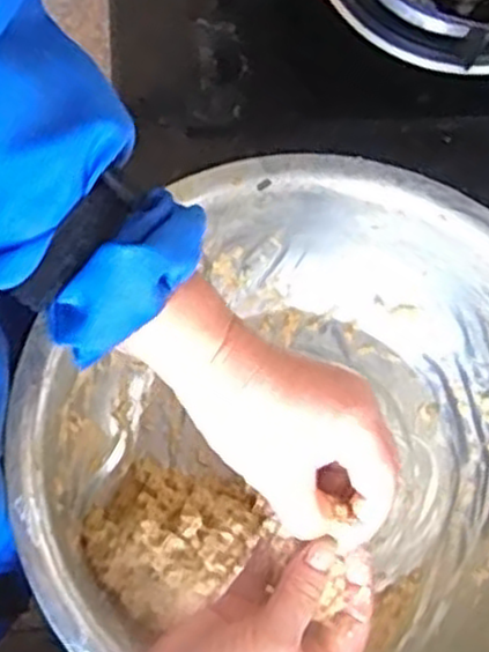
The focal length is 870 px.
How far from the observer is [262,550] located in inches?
17.84

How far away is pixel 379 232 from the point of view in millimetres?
599

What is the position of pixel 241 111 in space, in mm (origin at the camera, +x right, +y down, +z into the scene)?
(-4, -163, 680)

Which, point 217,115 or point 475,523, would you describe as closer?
point 475,523

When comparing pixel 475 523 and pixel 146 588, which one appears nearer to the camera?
pixel 146 588

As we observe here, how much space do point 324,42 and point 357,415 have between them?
1.322 ft

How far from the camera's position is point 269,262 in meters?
0.629

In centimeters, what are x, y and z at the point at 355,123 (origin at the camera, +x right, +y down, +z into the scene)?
(8.4, -15.4, 68.9)

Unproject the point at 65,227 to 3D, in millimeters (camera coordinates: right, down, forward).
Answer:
(-76, -41, 364)

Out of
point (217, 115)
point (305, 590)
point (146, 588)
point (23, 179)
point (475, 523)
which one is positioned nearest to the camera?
point (23, 179)

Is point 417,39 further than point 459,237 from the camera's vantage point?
Yes

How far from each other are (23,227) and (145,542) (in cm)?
25.4

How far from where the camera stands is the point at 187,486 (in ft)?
1.940

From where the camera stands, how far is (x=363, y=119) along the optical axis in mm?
689

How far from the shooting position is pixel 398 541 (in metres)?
0.613

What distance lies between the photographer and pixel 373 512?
1.386 ft

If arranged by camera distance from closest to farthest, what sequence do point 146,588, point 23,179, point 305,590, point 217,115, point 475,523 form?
point 23,179
point 305,590
point 146,588
point 475,523
point 217,115

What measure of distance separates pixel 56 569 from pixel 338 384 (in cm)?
21.3

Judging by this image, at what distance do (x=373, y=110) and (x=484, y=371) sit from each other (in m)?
0.219

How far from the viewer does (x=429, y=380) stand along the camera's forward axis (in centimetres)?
64.1

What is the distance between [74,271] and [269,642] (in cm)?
19.0

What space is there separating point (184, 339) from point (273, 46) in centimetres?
38.9

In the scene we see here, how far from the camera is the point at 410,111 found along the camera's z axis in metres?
0.694
